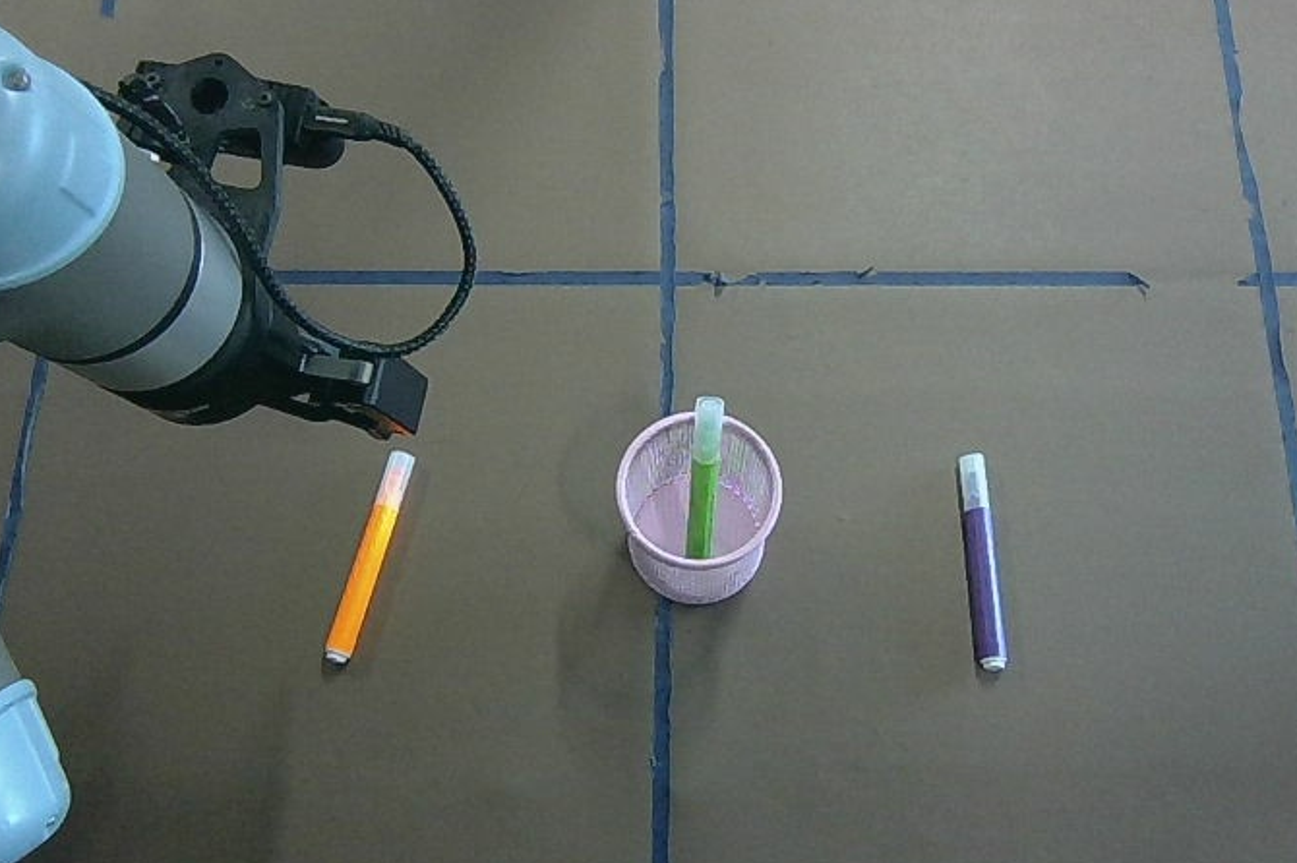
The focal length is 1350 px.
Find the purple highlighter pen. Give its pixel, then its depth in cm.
(974, 471), 85.2 cm
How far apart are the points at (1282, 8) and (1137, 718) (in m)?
0.53
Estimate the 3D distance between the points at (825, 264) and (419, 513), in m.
0.31
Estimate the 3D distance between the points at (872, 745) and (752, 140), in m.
0.42
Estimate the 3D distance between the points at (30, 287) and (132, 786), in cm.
48.1
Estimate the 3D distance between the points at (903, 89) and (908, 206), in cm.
9.2
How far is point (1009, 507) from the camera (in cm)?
84.5
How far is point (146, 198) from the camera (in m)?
0.42
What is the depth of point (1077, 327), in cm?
88.9
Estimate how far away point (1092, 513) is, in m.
0.84
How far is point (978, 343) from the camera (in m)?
0.89
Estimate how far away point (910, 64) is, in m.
0.96
